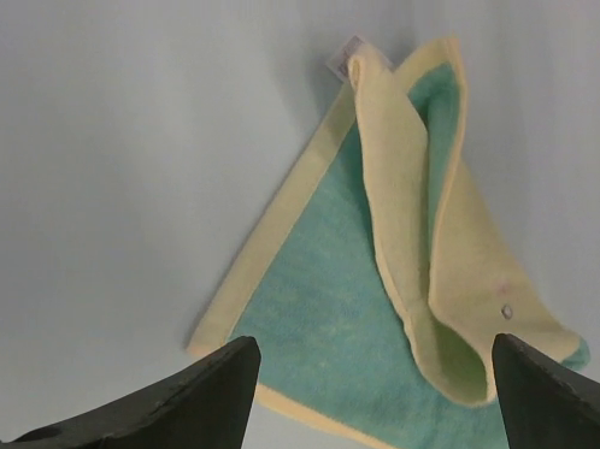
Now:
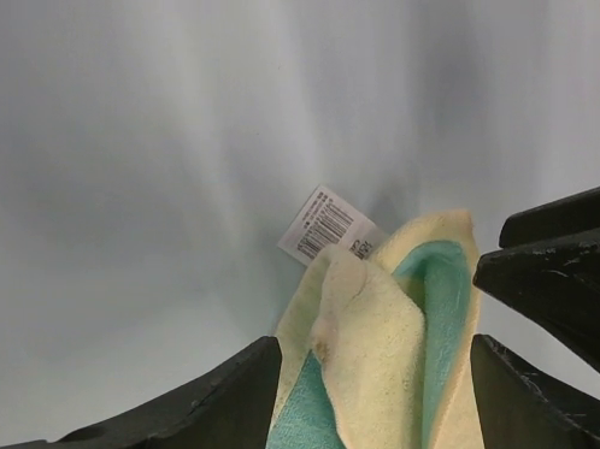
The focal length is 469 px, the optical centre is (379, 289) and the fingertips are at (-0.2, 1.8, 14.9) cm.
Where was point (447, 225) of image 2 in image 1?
[441, 56]
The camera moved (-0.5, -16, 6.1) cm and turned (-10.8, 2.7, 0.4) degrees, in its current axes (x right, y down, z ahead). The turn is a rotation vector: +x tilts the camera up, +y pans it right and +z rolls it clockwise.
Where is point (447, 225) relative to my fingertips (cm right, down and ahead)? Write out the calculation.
In image 1: (441, 56)
Lens distortion: small
Corrected for the turn = (441, 56) rotated by (10.8, -2.7, -0.4) degrees = (423, -66)
Parallax in y = -66 − 225 = -291 px
Pixels from centre = -66 − 289 = -355 px
Depth = (focal length × move down − pixels from centre × move ahead) / parallax = (469 × (-16) − (-355) × 6.1) / (-291) = (-7504 − (-2165.5)) / (-291) = -5338.5 / (-291) = 18.3 cm
Right of the camera = (x − centre x) × depth / focal length = (447 − 379) × 18.3 / 469 = 2.7 cm
Down from the camera = (y − centre y) × depth / focal length = (225 − 289) × 18.3 / 469 = -2.5 cm
Offset = (right, down, depth) − fingertips = (2.7, -2.5, 18.3) − (-0.2, 1.8, 14.9) = (2.9, -4.3, 3.4) cm
Would closing now pinch that exact spot? no
